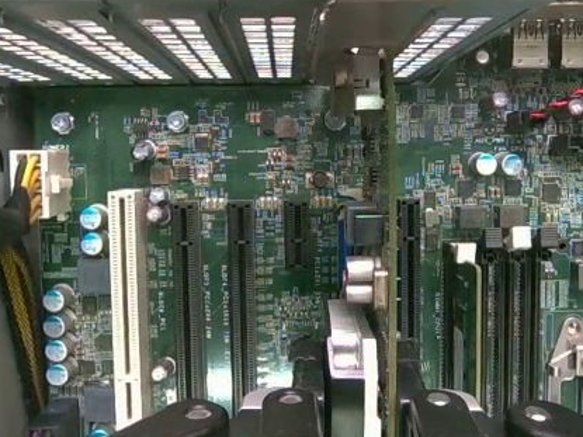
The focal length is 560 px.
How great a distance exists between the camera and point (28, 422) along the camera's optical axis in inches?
8.40

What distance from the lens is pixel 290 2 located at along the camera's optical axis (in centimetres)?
10.0

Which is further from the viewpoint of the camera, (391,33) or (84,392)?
(84,392)

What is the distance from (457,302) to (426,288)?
0.055 feet

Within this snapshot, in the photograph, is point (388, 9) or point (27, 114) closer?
point (388, 9)

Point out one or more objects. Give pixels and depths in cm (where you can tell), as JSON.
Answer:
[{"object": "green motherboard", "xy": [236, 141], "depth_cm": 20.6}, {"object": "gpu", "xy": [364, 325]}]

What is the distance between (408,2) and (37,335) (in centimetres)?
17.5

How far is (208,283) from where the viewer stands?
21.0cm

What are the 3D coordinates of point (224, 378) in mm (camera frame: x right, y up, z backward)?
(-25, -60, -214)

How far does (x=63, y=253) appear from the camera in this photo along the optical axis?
209mm

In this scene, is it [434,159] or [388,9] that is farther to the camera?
[434,159]

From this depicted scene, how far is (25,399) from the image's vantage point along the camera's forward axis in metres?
0.21

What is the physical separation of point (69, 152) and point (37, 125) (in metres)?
0.01

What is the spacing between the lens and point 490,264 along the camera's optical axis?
0.21 meters

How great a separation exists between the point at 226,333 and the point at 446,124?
4.51 inches

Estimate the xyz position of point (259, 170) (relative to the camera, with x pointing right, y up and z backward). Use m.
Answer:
(-0.012, 0.018, -0.207)

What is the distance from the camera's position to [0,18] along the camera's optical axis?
0.11m

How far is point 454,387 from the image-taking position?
21.3 centimetres
